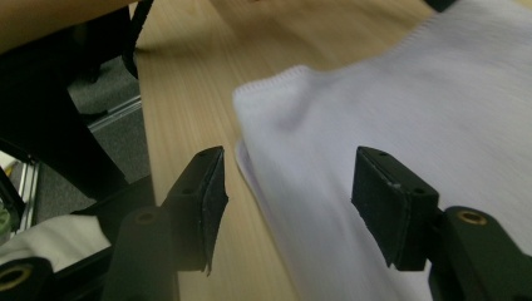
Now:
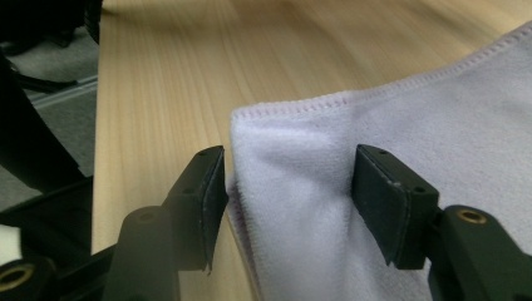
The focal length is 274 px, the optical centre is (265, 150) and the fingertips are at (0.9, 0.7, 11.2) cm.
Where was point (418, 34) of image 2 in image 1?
[370, 30]
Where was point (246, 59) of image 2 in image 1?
[244, 67]
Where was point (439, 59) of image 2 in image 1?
[385, 45]
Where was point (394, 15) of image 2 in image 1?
[353, 18]
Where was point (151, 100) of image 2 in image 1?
[181, 106]
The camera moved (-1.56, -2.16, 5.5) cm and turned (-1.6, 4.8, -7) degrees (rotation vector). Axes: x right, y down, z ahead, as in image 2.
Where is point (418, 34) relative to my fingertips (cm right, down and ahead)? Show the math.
Match in image 1: (370, 30)
Lens distortion: small
With the camera's turn undone = (370, 30) rotated by (1.6, -4.8, 7) degrees = (359, 37)
Shift in x = 359 - 418 = -59 px
Pixels from centre = 359 - 265 = 94 px
Depth = (focal length × move right - pixels from centre × move ahead) / shift = (274 × (-1.56) - 94 × 5.5) / (-59) = (-427.44 - 517) / (-59) = -944.44 / (-59) = 16.0 cm
Right of the camera = (x - centre x) × depth / focal length = (418 - 265) × 16.0 / 274 = 8.9 cm
Down from the camera = (y - centre y) × depth / focal length = (34 - 150) × 16.0 / 274 = -6.8 cm
Offset = (right, down, depth) - fingertips = (8.9, -6.8, 16.0) - (0.9, 0.7, 11.2) = (8.0, -7.5, 4.8) cm
Between the fingers? no
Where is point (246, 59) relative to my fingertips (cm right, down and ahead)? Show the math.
Match in image 1: (244, 67)
Lens distortion: small
With the camera's turn undone = (244, 67) rotated by (1.6, -4.8, 7) degrees = (231, 54)
Shift in x = 231 - 246 = -15 px
Pixels from centre = 231 - 265 = -34 px
Depth = (focal length × move right - pixels from centre × move ahead) / shift = (274 × (-1.56) - (-34) × 5.5) / (-15) = (-427.44 - (-187)) / (-15) = -240.44 / (-15) = 16.0 cm
Right of the camera = (x - centre x) × depth / focal length = (246 - 265) × 16.0 / 274 = -1.1 cm
Down from the camera = (y - centre y) × depth / focal length = (59 - 150) × 16.0 / 274 = -5.3 cm
Offset = (right, down, depth) - fingertips = (-1.1, -5.3, 16.0) - (0.9, 0.7, 11.2) = (-2.0, -6.0, 4.8) cm
Between the fingers? no
